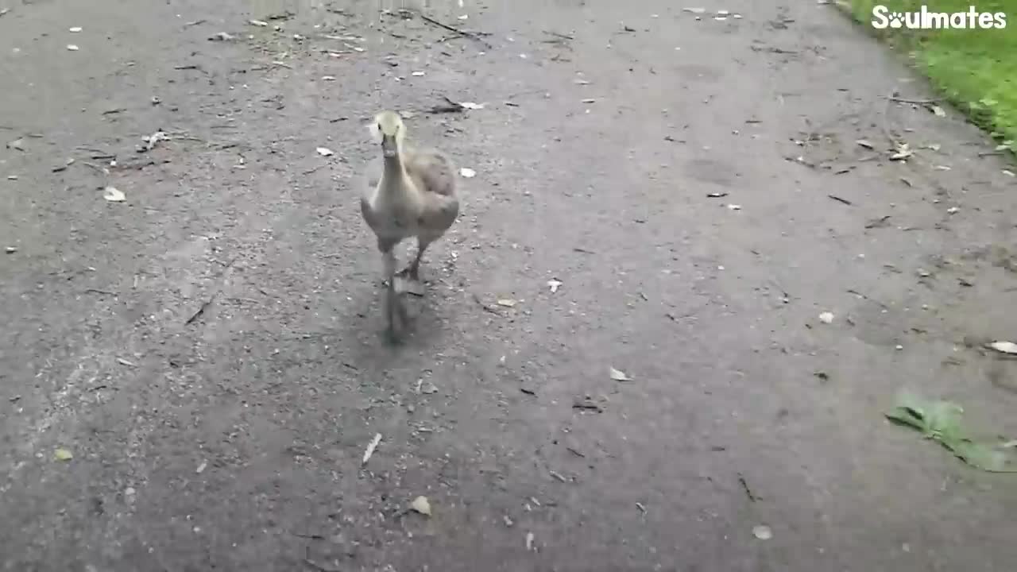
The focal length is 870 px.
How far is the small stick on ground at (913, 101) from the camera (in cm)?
459.0
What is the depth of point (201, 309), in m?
3.000
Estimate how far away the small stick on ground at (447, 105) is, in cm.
441.0
